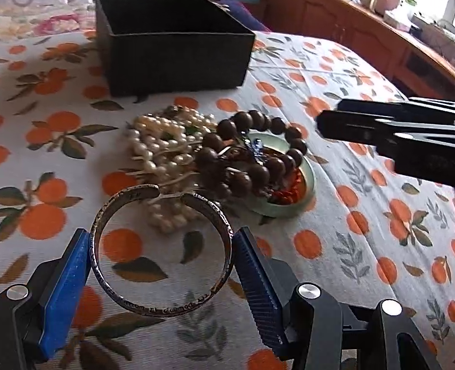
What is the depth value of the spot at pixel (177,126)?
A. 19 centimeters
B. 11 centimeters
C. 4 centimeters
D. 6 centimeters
A
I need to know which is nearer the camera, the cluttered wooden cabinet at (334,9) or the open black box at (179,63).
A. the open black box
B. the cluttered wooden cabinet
A
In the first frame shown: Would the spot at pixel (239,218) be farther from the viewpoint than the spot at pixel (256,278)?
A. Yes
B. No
A
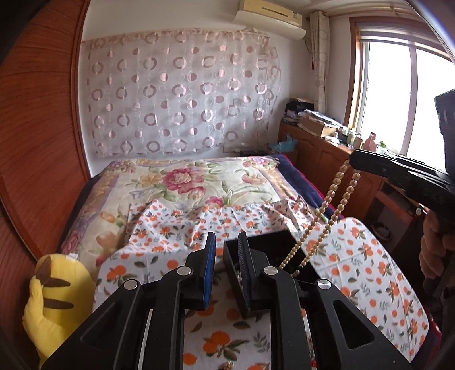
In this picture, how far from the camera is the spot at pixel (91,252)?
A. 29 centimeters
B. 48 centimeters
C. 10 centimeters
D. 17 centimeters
B
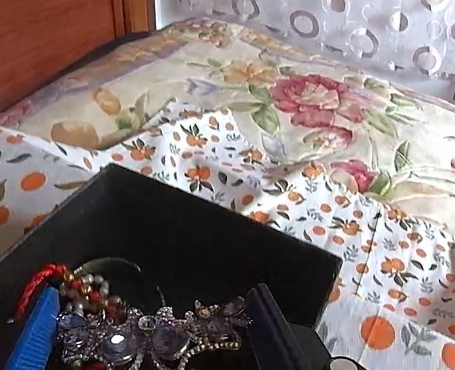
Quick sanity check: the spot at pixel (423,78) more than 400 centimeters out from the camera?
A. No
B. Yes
A
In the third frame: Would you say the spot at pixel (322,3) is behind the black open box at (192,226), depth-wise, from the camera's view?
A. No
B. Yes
B
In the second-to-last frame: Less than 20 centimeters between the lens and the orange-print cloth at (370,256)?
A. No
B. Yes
A
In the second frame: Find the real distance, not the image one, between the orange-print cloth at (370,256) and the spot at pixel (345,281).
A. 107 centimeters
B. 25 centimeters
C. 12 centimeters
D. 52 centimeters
C
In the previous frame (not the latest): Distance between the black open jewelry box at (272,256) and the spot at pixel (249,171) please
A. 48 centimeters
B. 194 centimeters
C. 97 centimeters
C
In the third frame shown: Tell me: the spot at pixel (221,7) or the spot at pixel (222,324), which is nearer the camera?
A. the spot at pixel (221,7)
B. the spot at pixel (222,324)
B
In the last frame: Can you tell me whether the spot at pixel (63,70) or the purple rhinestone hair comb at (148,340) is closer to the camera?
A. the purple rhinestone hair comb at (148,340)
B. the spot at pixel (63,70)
A
